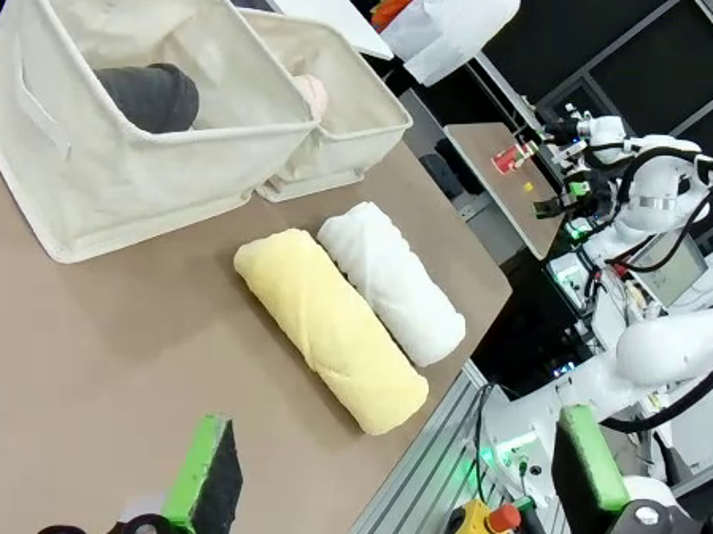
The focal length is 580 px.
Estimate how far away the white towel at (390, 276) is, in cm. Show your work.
Physical size ≈ 20.1 cm
Opposite edges: (343, 216), (448, 351)
Size in the image = √((448 - 343)² + (351 - 216)²) = 171 px
Depth = focal length × physical size / size in the image = 580 × 20.1 / 171 = 68.2 cm
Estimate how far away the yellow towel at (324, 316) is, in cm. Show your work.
Physical size ≈ 21.4 cm
Opposite edges: (264, 239), (404, 420)
Size in the image = √((404 - 264)² + (420 - 239)²) = 229 px
Depth = focal length × physical size / size in the image = 580 × 21.4 / 229 = 54.2 cm
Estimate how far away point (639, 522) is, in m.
0.092
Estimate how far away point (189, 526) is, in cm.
10.1
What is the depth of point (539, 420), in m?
0.972
